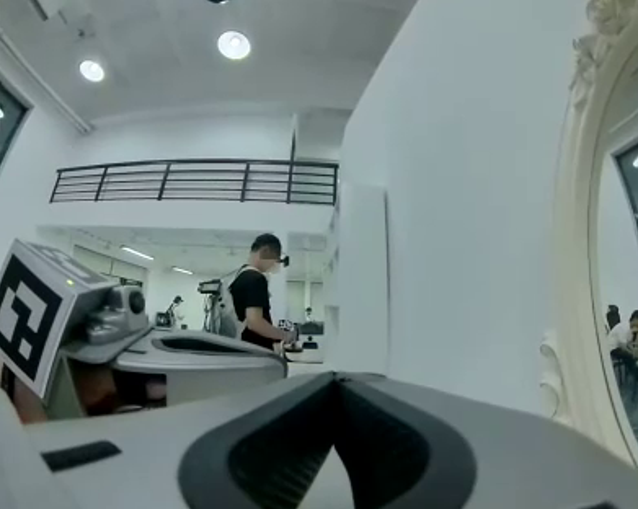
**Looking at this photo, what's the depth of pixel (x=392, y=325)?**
111.0 cm, roughly.

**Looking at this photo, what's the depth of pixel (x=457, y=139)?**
58.7 cm, roughly.

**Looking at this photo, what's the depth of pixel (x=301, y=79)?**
386.6 cm, roughly.

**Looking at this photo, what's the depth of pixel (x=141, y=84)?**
373.5 cm, roughly.

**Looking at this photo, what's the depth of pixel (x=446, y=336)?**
63.8 cm, roughly.

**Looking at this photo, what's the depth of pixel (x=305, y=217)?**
370.0 cm, roughly.

